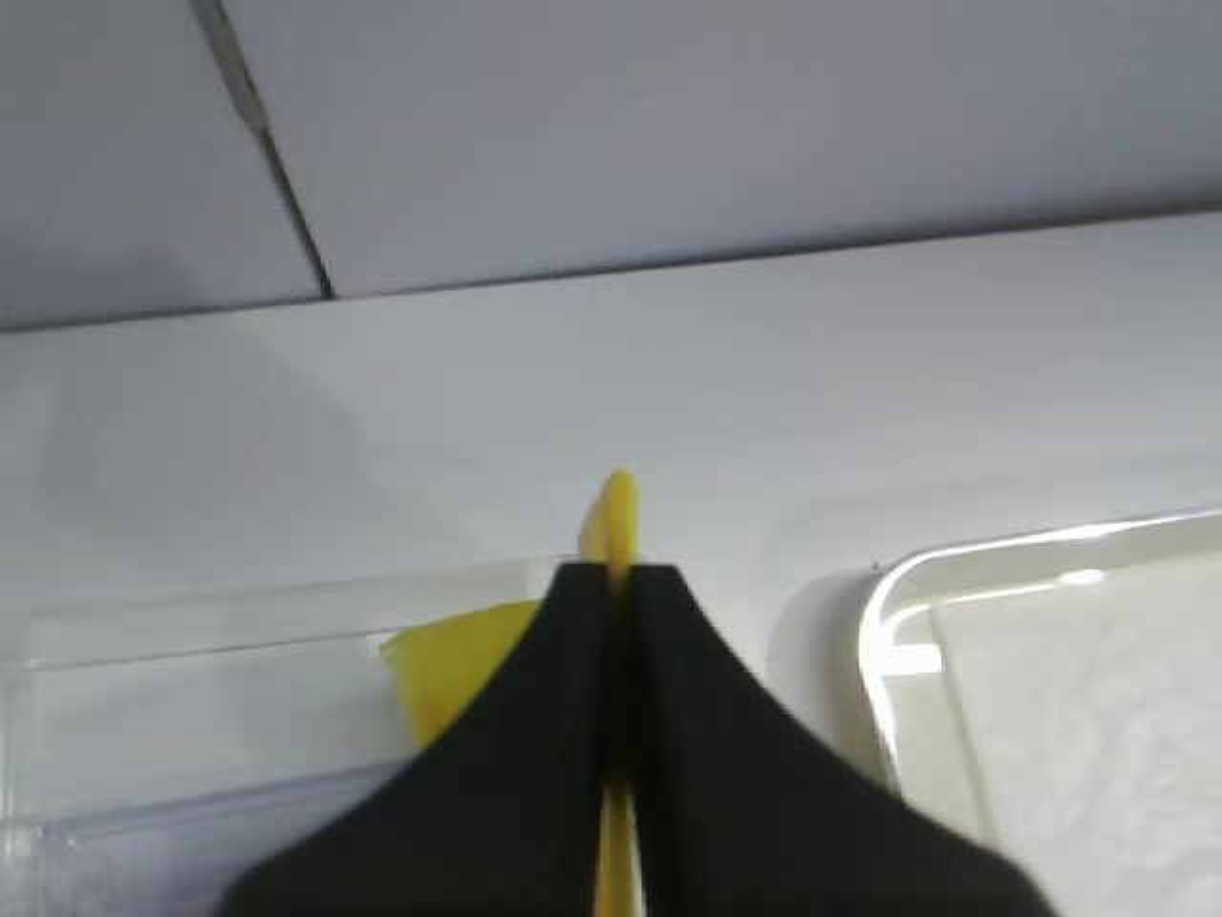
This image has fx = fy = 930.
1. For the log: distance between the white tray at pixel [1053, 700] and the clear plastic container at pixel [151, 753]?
25.8 cm
